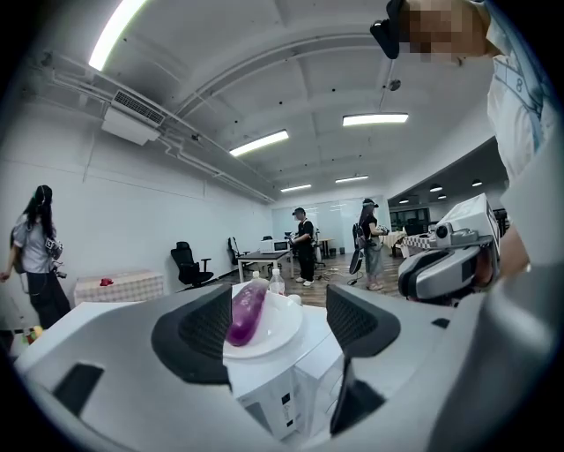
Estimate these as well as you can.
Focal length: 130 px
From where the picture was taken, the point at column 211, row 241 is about 323.5 centimetres away.
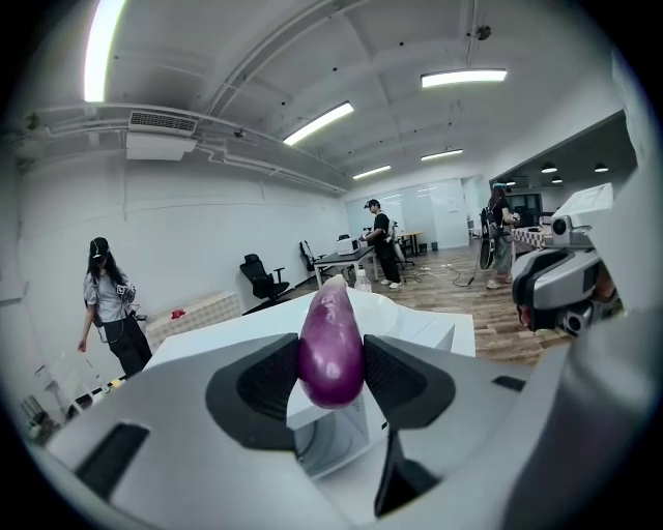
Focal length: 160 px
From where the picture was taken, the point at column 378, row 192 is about 549.3 centimetres away.
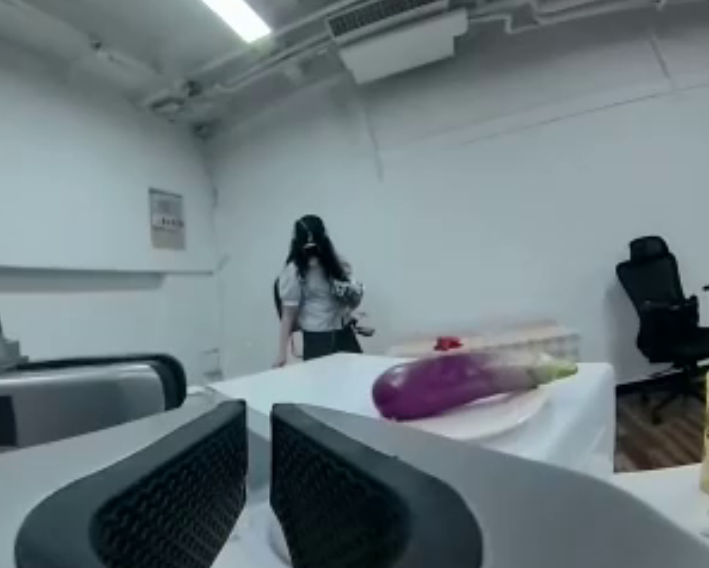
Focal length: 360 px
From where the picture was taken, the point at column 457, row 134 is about 291.0 centimetres away.
